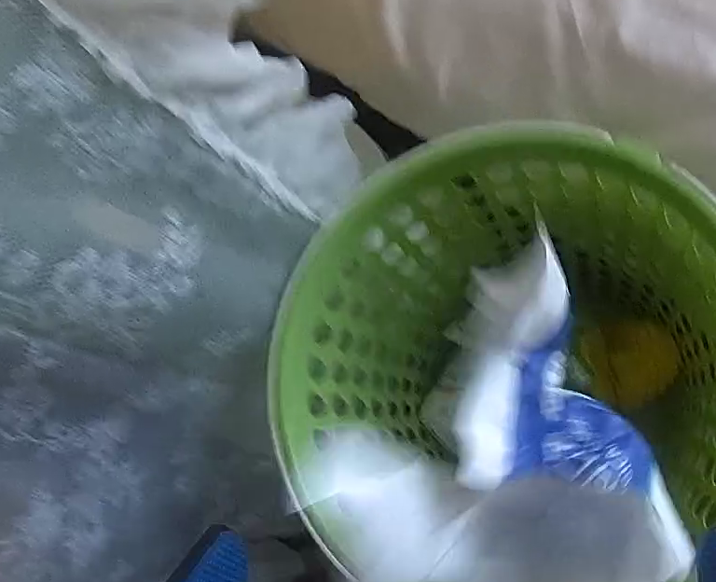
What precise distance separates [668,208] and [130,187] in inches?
10.20

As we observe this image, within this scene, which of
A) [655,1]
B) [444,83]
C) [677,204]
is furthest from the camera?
[444,83]

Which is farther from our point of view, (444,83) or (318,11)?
(318,11)

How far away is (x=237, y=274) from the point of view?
29.5 cm

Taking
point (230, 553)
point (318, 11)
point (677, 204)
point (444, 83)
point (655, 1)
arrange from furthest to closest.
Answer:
point (318, 11) → point (444, 83) → point (655, 1) → point (677, 204) → point (230, 553)

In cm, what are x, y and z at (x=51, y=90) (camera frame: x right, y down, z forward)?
(-11.8, -7.8, 18.6)

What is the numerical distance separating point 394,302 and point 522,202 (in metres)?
0.110

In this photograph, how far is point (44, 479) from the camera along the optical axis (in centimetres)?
28.2

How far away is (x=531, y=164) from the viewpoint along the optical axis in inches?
11.84

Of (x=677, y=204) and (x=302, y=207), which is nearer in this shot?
(x=677, y=204)

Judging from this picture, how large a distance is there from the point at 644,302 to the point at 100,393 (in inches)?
14.82

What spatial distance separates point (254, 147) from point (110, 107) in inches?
3.24

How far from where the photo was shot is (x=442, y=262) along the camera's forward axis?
39.9 centimetres

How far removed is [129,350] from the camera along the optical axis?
26.9 cm

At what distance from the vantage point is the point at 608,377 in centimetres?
38.3

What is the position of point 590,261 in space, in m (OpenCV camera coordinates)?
(0.170, -0.025, 0.400)

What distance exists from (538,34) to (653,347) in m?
0.233

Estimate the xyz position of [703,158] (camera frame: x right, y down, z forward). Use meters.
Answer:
(0.181, -0.079, 0.266)

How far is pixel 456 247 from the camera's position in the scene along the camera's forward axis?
0.391 m

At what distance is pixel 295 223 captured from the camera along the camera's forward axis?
31.1cm

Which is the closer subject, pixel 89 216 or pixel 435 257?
pixel 89 216

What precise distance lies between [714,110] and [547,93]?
100 mm

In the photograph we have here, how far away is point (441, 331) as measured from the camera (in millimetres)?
463
